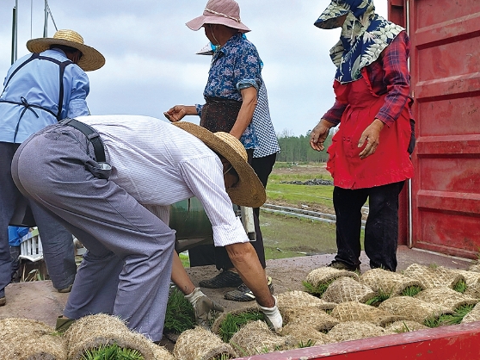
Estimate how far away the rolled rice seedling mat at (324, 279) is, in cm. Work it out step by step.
Endpoints: (305, 290), (356, 272)
True size: about 32.4 cm
Size in the image = sqrt((356 - 305)^2 + (290 - 272)^2) = 54 px
Focal length: about 540 px
Distance = focal length * true size / size in the image = 540 * 32.4 / 54 = 324.0 cm
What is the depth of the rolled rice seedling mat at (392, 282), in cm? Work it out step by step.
Endpoints: (362, 273), (420, 289)
True size: about 32.5 cm
Size in the image = sqrt((420 - 362)^2 + (289 - 273)^2) = 60 px
Distance = focal length * true size / size in the image = 540 * 32.5 / 60 = 292.5 cm
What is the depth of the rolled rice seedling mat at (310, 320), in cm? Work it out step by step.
Endpoints: (283, 318), (338, 321)
True size: about 24.5 cm
Size in the image = sqrt((338 - 283)^2 + (321 - 318)^2) = 55 px
Distance = focal length * true size / size in the image = 540 * 24.5 / 55 = 240.5 cm
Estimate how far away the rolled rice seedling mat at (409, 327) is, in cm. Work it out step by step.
Endpoints: (385, 329), (426, 326)
True size: about 16.9 cm
Size in the image = sqrt((426 - 385)^2 + (329 - 326)^2) = 41 px
Distance = focal length * true size / size in the image = 540 * 16.9 / 41 = 222.6 cm
